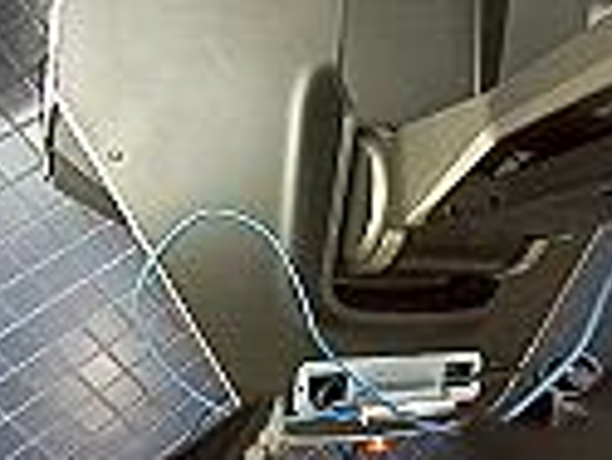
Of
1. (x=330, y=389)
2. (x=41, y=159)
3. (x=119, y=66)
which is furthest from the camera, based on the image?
(x=41, y=159)

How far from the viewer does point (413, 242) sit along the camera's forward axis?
1.112 feet

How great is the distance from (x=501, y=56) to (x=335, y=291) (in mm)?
315

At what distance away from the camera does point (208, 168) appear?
0.366 meters

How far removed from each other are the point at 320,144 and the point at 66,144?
19.7cm

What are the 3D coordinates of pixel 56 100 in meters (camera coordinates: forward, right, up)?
(0.328, -0.179, 0.093)

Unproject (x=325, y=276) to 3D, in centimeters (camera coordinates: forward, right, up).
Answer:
(37.7, 1.7, -4.0)

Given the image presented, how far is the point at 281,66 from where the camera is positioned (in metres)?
0.382

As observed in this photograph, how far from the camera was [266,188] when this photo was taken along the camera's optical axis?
1.257ft

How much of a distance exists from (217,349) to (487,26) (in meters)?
0.447

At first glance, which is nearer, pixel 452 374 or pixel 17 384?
pixel 452 374

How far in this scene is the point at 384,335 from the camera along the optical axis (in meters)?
0.431

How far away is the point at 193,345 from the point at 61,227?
0.259 metres

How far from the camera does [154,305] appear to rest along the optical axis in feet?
2.222

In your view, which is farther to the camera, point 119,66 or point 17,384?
point 17,384

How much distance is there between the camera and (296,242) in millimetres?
389

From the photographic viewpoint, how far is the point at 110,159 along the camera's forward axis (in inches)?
13.39

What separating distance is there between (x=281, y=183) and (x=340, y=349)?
16.7 cm

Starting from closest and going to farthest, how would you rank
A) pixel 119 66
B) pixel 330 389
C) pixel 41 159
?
1. pixel 119 66
2. pixel 330 389
3. pixel 41 159

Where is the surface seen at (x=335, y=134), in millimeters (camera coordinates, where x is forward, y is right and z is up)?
(366, 25, 79)

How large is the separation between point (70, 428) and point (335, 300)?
0.530 m

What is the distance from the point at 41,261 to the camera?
0.618 meters
